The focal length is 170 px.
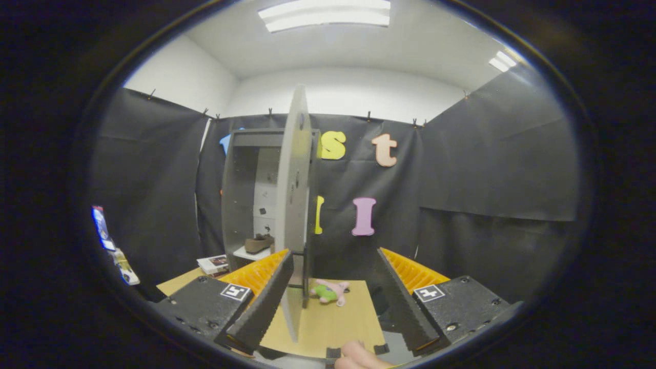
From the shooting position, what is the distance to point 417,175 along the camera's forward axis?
1.091 metres

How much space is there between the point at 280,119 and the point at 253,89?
0.870 meters

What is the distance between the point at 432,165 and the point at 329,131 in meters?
0.780

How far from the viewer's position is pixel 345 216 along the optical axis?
115.9 centimetres

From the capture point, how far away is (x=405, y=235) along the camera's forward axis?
1082 millimetres

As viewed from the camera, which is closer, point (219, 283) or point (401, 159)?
point (219, 283)

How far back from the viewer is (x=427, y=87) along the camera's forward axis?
3.884 feet

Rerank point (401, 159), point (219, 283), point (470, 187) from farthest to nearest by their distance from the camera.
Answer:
point (401, 159) > point (470, 187) > point (219, 283)

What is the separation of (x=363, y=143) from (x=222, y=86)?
5.888ft

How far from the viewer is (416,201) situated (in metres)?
1.083

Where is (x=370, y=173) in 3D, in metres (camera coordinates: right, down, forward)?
(0.270, -0.109, 1.153)

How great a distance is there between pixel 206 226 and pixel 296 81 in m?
1.814

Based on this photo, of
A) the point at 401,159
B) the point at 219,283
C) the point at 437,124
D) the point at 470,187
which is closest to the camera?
the point at 219,283

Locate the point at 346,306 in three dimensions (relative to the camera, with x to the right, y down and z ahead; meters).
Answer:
(0.074, 0.761, 0.674)

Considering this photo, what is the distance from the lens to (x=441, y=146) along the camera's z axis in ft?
2.729

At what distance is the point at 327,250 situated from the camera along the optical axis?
3.774 ft

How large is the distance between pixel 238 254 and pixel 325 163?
87.2 cm

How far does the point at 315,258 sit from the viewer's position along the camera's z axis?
1.156m

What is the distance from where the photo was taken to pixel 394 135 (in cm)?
114.4

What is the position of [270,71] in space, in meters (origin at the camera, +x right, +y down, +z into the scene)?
(-0.762, -1.627, 1.416)

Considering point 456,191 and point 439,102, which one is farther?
point 439,102

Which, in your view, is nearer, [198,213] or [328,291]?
[328,291]

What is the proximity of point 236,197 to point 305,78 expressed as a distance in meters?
1.538
